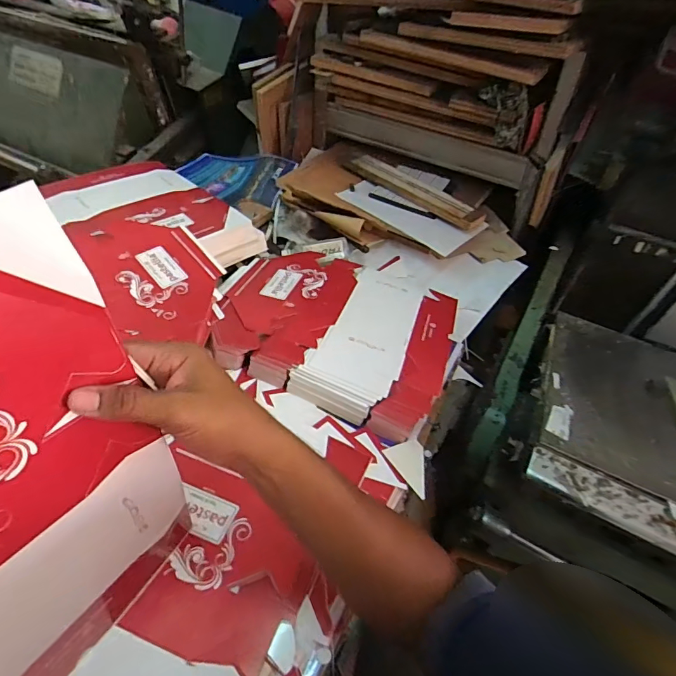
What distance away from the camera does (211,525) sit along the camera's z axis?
489 mm

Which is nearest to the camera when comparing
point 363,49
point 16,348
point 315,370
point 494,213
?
point 16,348

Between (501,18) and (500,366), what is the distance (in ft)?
2.014

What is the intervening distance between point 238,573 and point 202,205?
711mm

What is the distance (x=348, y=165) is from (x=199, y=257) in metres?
0.517

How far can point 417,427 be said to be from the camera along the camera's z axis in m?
0.655

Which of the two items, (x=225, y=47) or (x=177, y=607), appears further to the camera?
(x=225, y=47)

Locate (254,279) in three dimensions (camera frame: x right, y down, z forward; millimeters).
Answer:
(-149, -105, 782)

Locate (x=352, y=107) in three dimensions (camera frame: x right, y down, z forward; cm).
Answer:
(3.8, -58.1, 110.5)

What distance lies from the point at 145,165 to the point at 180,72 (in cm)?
34.2

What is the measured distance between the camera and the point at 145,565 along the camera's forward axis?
44.5 cm

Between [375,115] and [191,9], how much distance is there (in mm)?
662

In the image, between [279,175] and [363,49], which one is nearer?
[363,49]

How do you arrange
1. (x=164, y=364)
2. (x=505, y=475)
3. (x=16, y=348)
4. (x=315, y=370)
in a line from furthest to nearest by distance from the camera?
(x=505, y=475), (x=315, y=370), (x=164, y=364), (x=16, y=348)

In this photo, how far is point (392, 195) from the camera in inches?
39.66

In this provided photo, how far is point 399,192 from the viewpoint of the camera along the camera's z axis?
1.002 meters

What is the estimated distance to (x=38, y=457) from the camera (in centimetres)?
27.1

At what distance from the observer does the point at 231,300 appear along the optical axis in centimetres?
72.6

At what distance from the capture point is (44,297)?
23.9cm

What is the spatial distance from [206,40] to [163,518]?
1.390 m

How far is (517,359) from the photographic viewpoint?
0.831 metres

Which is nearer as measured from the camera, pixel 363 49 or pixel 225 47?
pixel 363 49

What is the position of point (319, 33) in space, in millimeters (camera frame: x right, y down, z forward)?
(-43, -729, 1051)
